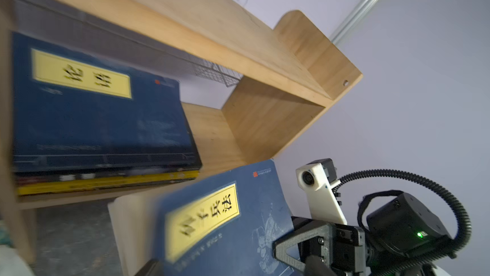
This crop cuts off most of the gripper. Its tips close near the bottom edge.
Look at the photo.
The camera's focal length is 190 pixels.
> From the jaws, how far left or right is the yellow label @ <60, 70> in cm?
Roughly 18.3 cm left.
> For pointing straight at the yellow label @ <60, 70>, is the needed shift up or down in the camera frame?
Looks like up.
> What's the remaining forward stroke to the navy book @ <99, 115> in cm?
16.3 cm from the fingertips.
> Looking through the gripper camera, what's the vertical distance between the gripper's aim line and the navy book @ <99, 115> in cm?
Approximately 3.2 cm up.
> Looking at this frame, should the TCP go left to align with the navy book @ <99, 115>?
yes
